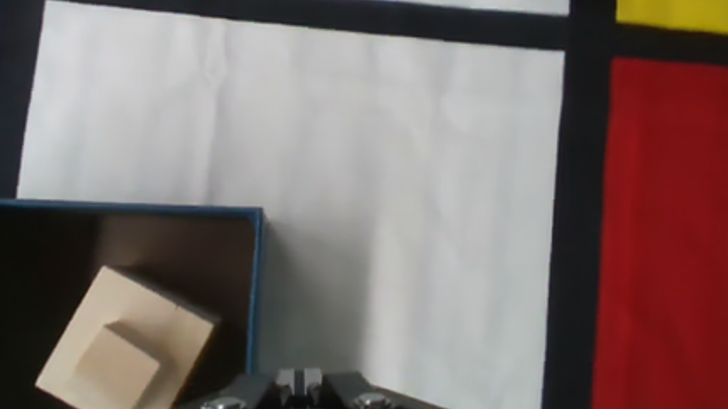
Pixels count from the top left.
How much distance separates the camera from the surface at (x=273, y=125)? 41.8 cm
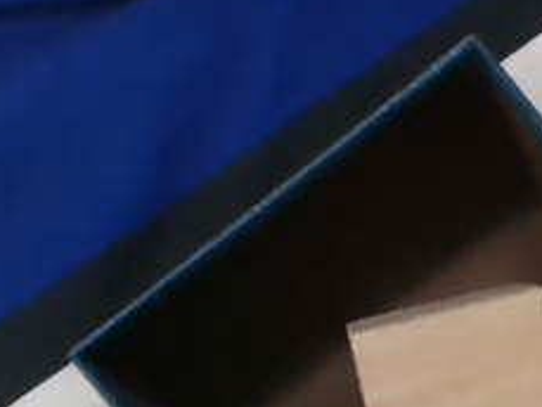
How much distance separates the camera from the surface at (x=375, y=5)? 37.2 cm
